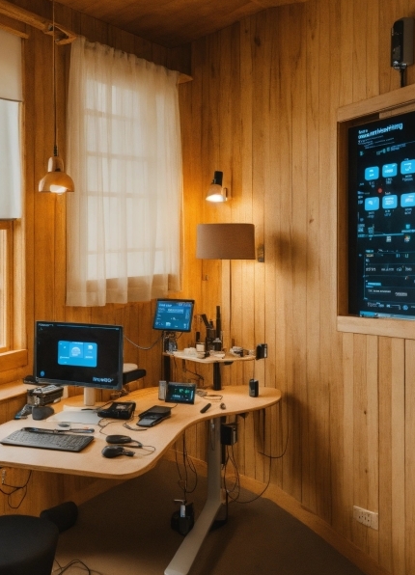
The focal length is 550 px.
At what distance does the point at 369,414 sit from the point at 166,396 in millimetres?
1102

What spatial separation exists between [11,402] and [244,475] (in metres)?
1.59

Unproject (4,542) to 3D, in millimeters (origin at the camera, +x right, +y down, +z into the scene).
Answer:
(-762, 959, 2064)

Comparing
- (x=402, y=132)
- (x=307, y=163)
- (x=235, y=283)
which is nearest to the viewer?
(x=402, y=132)

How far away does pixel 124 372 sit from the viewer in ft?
9.80

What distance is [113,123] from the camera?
3.54 metres

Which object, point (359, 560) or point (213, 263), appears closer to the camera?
point (359, 560)

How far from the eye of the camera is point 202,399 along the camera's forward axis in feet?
10.3

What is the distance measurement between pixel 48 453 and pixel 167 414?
68 centimetres

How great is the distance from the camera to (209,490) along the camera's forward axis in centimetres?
322

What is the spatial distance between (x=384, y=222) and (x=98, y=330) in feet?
5.03

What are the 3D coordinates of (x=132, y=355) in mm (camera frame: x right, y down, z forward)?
(-514, 469, 3788)

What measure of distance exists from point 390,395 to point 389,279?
561 millimetres

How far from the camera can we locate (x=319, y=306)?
3041 mm

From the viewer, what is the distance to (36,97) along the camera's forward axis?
3215mm

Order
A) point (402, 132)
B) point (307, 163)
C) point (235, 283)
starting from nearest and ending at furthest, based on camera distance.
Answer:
point (402, 132), point (307, 163), point (235, 283)

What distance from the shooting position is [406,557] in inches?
98.9

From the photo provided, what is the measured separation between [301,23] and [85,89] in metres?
1.33

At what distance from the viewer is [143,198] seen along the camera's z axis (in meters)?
3.71

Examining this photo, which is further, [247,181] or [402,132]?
[247,181]

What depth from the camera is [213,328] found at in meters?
3.63

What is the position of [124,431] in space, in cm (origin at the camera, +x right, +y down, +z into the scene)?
(-40, 69, 261)

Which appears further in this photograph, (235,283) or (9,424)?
(235,283)
